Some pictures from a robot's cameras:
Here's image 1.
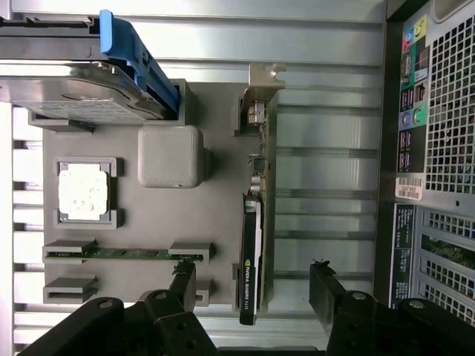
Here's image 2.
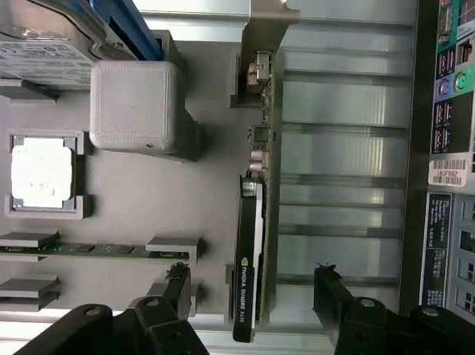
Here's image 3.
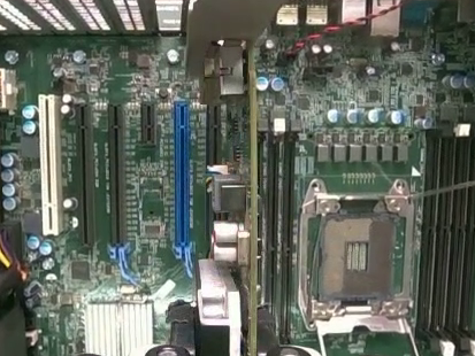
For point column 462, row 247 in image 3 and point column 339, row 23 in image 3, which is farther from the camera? point column 462, row 247 in image 3
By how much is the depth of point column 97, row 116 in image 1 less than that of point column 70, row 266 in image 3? 60 mm
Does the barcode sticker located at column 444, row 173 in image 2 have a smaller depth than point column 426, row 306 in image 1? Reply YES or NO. NO
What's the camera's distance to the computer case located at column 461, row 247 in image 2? ~220 mm
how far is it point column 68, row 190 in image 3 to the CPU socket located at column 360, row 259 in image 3 ~196 mm
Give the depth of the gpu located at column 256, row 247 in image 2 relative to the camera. ~166 mm
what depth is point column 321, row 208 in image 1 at ~279 mm
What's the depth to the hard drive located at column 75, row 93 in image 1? ~155 mm
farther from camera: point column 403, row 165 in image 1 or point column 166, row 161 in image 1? point column 403, row 165 in image 1
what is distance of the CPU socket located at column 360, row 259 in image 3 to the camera ~309 mm
